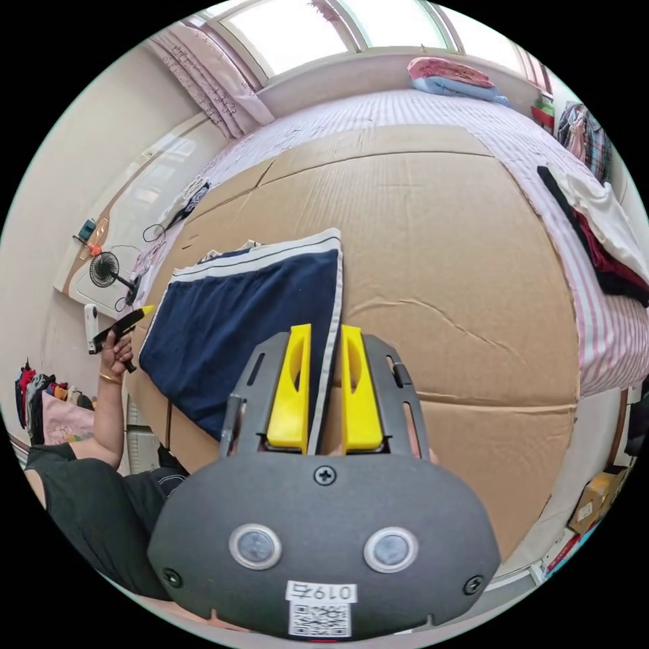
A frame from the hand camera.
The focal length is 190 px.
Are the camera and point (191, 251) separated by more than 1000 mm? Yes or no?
no
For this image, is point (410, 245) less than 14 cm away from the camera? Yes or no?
no
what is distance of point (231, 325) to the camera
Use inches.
I'd say 13.8 in.
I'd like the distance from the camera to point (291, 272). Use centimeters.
Close to 32.2 cm.
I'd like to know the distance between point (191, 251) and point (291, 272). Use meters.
Roughly 0.647 m in a straight line.
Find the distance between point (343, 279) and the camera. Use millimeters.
Somewhere near 322 mm.
